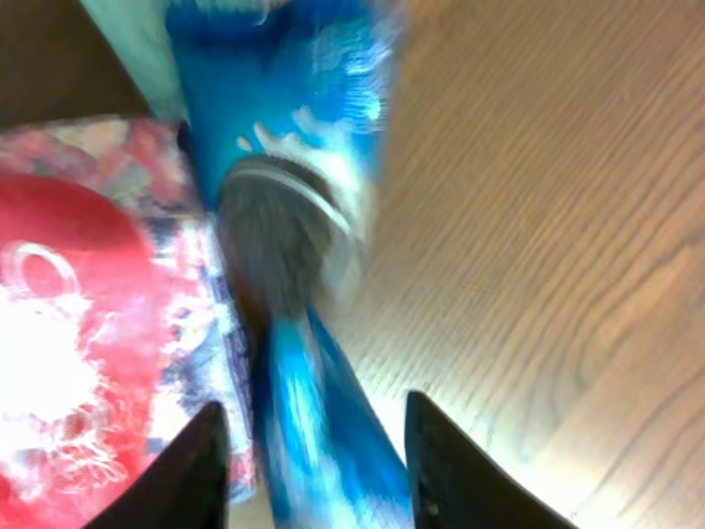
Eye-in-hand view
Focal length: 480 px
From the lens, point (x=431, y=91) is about 22 cm away.
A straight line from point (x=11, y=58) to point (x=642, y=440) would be 37 cm long.
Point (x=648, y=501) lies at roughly 31 cm from the camera.
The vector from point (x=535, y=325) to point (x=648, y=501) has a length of 15 cm.
